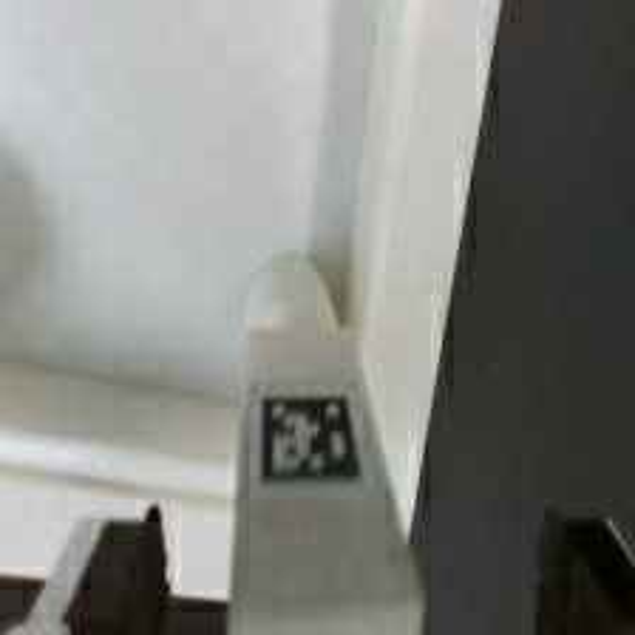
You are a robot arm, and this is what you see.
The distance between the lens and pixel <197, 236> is 154 millimeters.
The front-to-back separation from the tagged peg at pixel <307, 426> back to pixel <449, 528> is 96 millimeters.
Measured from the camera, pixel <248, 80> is 145 millimeters away.
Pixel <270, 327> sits 134 millimeters from the camera.
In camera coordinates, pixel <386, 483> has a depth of 91 millimeters.
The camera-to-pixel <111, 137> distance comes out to 143 millimeters.
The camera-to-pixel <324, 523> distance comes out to 84 millimeters.
